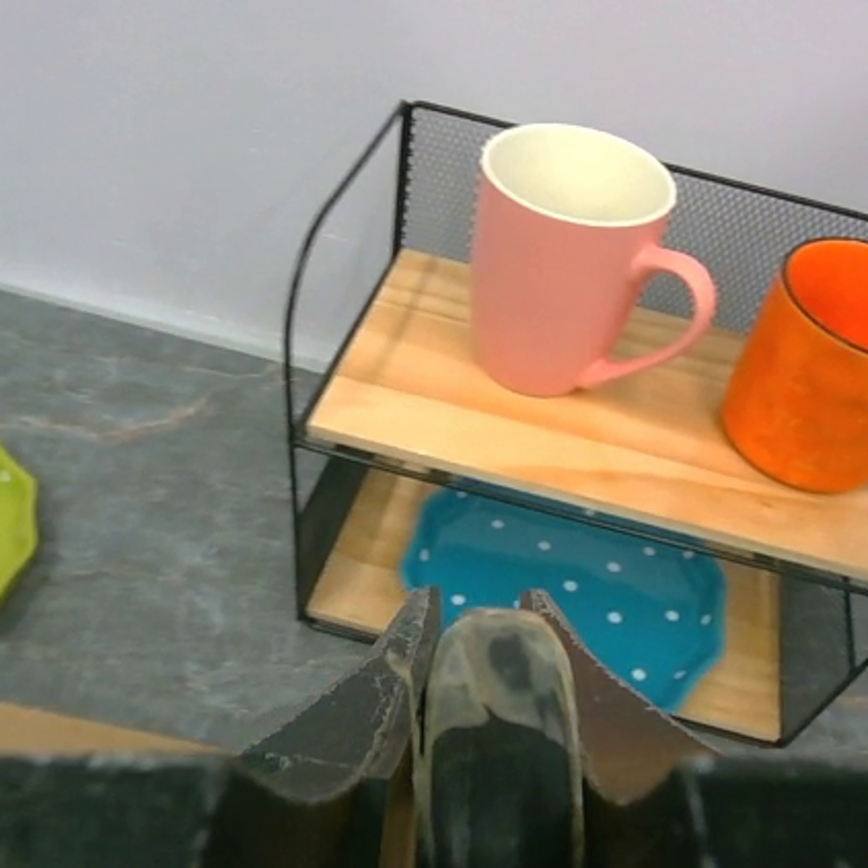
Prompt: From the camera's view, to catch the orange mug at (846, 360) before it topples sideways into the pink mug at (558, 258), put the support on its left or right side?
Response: Left

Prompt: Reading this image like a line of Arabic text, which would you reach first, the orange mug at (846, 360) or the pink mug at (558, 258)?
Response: The orange mug

